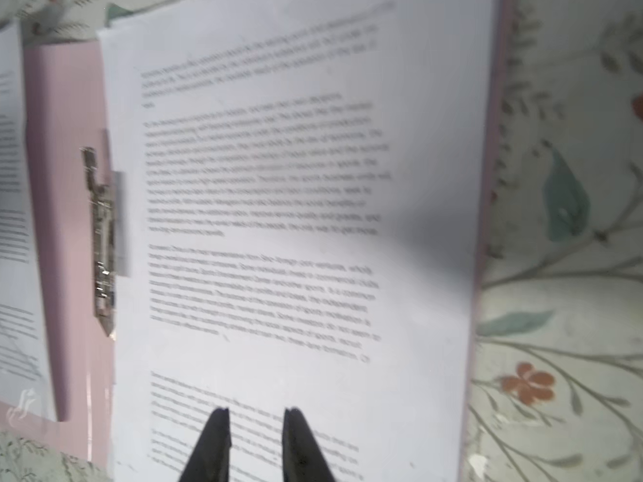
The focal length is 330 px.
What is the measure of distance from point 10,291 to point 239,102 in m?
0.277

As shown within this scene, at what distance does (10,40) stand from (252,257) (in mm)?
238

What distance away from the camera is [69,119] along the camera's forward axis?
8.26 inches

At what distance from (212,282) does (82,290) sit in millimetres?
127

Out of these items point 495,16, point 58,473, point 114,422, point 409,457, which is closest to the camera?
point 495,16

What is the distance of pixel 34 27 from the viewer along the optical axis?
0.217 metres

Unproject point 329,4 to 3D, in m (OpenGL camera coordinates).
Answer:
(0.002, 0.098, -0.148)

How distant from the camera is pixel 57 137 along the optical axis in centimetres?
21.6

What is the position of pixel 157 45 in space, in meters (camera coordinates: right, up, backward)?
(-0.096, 0.108, -0.176)

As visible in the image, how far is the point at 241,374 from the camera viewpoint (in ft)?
0.589

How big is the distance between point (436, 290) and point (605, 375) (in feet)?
0.188

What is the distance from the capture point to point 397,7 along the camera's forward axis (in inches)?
5.55

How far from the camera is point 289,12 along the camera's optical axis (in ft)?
0.504

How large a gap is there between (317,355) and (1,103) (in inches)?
11.69

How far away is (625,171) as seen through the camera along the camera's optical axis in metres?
0.129

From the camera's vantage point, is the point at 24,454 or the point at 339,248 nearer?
the point at 339,248

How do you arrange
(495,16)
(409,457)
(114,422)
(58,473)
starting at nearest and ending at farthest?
(495,16) → (409,457) → (114,422) → (58,473)

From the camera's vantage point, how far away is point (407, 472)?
15.6cm

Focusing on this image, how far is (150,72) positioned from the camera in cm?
17.9

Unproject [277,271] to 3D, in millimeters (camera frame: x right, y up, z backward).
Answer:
(-24, -15, -168)

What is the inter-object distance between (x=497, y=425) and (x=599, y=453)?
30 millimetres

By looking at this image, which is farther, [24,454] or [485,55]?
[24,454]

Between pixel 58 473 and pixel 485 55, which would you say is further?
pixel 58 473
